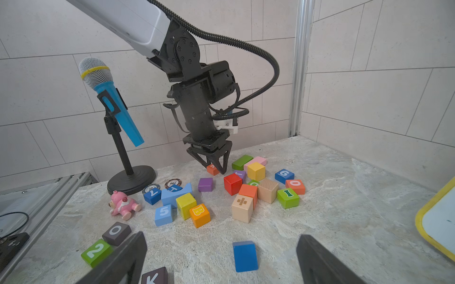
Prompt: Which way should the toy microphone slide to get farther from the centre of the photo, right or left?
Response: left

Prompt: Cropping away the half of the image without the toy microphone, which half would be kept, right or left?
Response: left

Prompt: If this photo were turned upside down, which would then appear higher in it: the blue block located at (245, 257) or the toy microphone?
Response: the blue block

